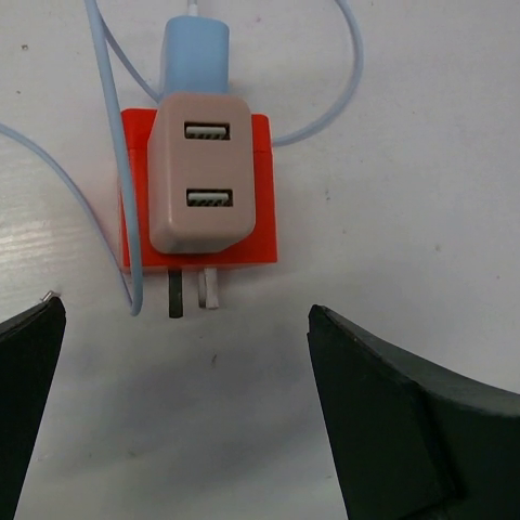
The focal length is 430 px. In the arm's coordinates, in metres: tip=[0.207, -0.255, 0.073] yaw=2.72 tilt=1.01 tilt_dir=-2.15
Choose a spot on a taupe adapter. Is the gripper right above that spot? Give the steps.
Taupe adapter: at (202, 210)
Spot straight below the gripper: (159, 311)
Offset right in the picture ~ -0.005 m (measured in the arm's xy plane; from this camera angle, the point appears right of the landing spot)
Offset up in the picture ~ 0.028 m
Picture right, in the arm's axes = (cos(yaw), sin(yaw)) = (cos(2.72), sin(2.72)) = (-0.912, 0.409)
Picture up, in the arm's axes = (-sin(yaw), cos(yaw)) = (-0.409, -0.912)
Move = offset right * picture right + offset up * picture up = -0.005 * (-0.912, 0.409) + 0.028 * (-0.409, -0.912) = (-0.007, -0.028) m
Target = tip + move = (0.207, -0.255) + (-0.007, -0.028) = (0.200, -0.283) m
Distance to move = sqrt((-0.007)**2 + (-0.028)**2) = 0.029 m
Lined up (within 0.02 m)? 0.029 >= 0.02, so no
